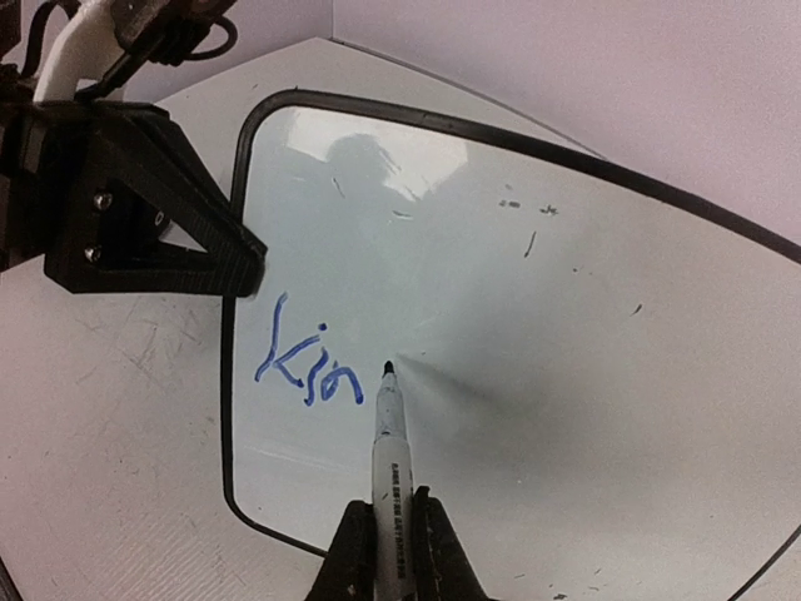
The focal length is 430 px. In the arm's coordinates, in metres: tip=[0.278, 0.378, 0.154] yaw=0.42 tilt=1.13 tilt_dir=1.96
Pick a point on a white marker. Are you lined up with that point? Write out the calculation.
White marker: at (389, 463)
Spot straight below the gripper: (400, 519)
Error right in the image: about -0.003 m
Error up in the image: about 0.013 m
Image right, in the arm's axes = (cos(yaw), sin(yaw)) = (cos(0.42), sin(0.42)) = (0.913, 0.408)
Image up, in the arm's axes = (-sin(yaw), cos(yaw)) = (-0.408, 0.913)
Move = error right * image right + error up * image up = -0.003 * (0.913, 0.408) + 0.013 * (-0.408, 0.913) = (-0.008, 0.011) m
Target = tip + move = (0.278, 0.378) + (-0.008, 0.011) = (0.270, 0.389) m
Distance to move = sqrt((-0.008)^2 + 0.011^2) = 0.014 m
Lined up (within 0.02 m)? 0.014 < 0.02, so yes
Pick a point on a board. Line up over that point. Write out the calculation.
Board: at (551, 301)
Spot straight below the gripper: (400, 519)
Error right in the image: about 0.046 m
Error up in the image: about 0.061 m
Image right, in the arm's axes = (cos(yaw), sin(yaw)) = (cos(0.42), sin(0.42)) = (0.913, 0.408)
Image up, in the arm's axes = (-sin(yaw), cos(yaw)) = (-0.408, 0.913)
Move = error right * image right + error up * image up = 0.046 * (0.913, 0.408) + 0.061 * (-0.408, 0.913) = (0.017, 0.074) m
Target = tip + move = (0.278, 0.378) + (0.017, 0.074) = (0.295, 0.452) m
Distance to move = sqrt(0.017^2 + 0.074^2) = 0.076 m
Lined up before the move (within 0.02 m)? 0.076 >= 0.02, so no
